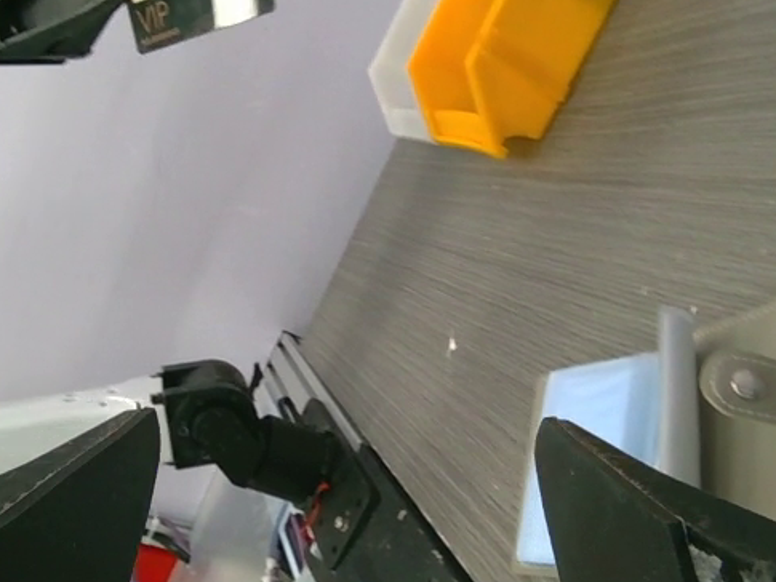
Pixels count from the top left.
- how far ahead along the gripper direction is the orange bin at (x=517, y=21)
a: 8.6 inches b: 14.2 inches c: 23.6 inches
- b
- Camera view: the orange bin left or right of the gripper?
a: left b: right
- b
